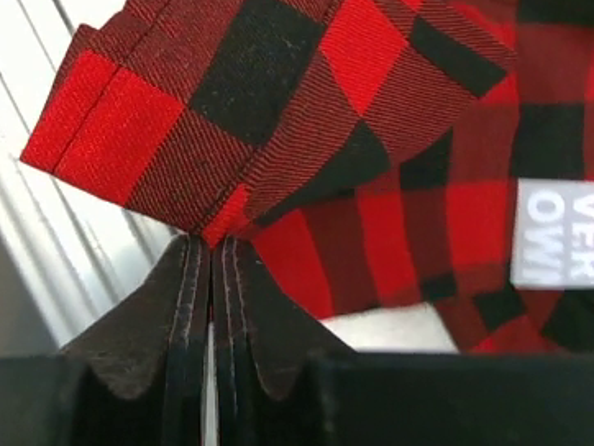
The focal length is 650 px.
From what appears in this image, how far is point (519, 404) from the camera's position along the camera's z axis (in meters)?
0.034

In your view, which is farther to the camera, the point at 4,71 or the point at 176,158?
the point at 4,71

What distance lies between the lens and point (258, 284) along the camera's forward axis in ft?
0.354

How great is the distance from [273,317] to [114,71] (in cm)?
7.7

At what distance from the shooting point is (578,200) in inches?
13.43

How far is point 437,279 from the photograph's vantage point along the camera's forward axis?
0.348 m

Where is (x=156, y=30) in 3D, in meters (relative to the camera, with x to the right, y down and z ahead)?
(-0.033, -0.045, 0.147)

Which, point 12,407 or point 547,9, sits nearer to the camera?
point 12,407

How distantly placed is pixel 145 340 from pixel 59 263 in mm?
291

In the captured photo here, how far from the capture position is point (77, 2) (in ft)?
1.082

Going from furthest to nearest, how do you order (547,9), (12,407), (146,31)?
(547,9) → (146,31) → (12,407)

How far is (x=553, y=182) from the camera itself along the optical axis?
0.340 m

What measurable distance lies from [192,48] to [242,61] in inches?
0.48

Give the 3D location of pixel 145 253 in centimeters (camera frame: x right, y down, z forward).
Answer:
(-8.4, 1.7, 35.2)

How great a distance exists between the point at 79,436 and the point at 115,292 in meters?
0.331

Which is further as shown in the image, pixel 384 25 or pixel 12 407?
pixel 384 25

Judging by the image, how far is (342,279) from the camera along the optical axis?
348mm

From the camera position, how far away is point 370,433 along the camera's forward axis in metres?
0.033

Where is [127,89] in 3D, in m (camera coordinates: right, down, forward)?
(-0.039, -0.031, 0.143)

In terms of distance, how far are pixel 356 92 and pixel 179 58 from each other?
0.145 ft

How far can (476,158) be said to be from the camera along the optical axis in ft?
1.109

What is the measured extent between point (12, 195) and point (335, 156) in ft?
0.818

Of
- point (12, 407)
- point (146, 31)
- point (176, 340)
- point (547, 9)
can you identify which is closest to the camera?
point (12, 407)
